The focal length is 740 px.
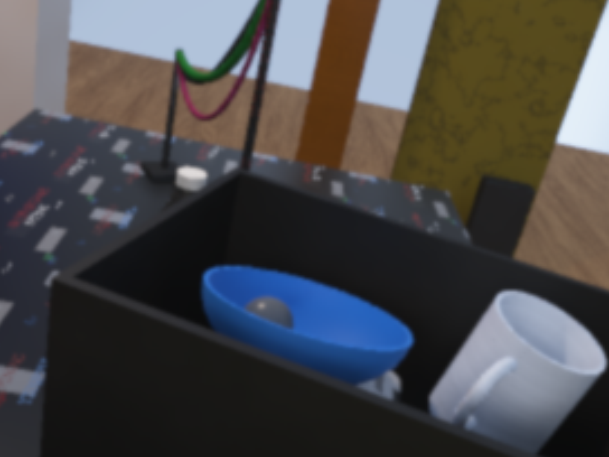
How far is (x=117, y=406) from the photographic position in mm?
449

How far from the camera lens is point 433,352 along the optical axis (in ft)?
2.123

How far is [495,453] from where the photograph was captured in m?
0.371

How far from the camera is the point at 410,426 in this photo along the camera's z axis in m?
0.383

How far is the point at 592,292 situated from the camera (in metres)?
0.583

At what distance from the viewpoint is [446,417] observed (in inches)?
20.44

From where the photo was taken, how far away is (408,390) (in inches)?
26.30

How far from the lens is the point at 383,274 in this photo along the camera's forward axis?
25.16 inches

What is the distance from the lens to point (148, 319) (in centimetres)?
41.9
